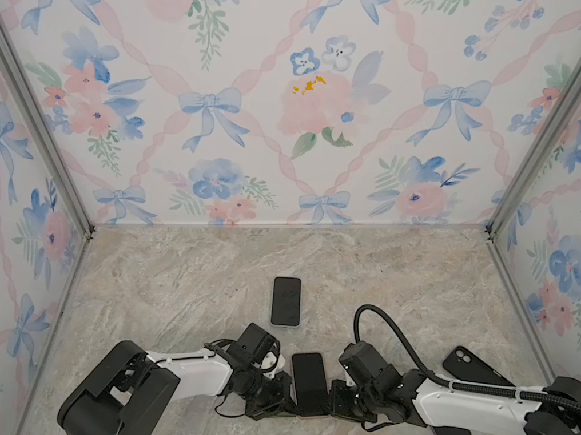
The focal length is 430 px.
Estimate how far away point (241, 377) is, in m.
0.67
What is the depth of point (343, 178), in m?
1.15
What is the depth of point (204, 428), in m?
0.88
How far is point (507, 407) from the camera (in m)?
0.51
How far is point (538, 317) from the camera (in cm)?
108.7
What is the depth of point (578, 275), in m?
0.95
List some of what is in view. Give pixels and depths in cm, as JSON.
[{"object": "black phone", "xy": [286, 296], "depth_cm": 107.3}]
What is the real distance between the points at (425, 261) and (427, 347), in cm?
26.9
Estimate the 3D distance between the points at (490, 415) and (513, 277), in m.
0.80
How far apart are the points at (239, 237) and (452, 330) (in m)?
0.60
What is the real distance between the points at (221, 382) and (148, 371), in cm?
16.2
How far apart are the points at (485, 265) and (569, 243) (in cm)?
21.1
